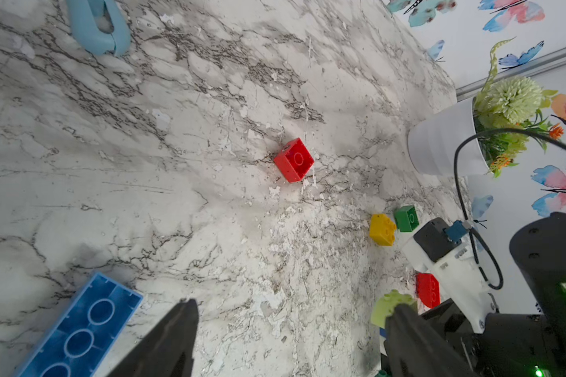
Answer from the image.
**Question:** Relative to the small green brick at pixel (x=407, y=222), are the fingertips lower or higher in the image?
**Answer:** lower

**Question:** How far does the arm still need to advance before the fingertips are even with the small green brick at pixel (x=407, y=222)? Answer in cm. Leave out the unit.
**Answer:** 26.8

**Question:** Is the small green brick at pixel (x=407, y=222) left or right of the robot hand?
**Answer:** right

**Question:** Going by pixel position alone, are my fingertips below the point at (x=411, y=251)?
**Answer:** yes

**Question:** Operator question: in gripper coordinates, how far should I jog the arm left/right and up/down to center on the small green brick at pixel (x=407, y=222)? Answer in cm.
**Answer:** right by 18.2, then down by 17.8

